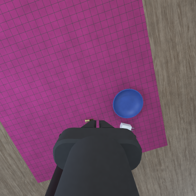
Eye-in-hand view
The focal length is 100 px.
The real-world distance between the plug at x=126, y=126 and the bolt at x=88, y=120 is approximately 17.4 cm.
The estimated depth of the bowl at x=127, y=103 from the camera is 46.7 cm.
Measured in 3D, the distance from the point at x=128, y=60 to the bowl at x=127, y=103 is 18.7 cm.
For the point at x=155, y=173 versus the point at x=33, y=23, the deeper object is the point at x=155, y=173.
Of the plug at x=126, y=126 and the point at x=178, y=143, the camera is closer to the plug at x=126, y=126.
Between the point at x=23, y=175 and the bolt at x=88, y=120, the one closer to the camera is the bolt at x=88, y=120.
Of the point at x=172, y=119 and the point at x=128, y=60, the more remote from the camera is the point at x=172, y=119.
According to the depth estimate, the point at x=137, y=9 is 38.4 cm from the camera.
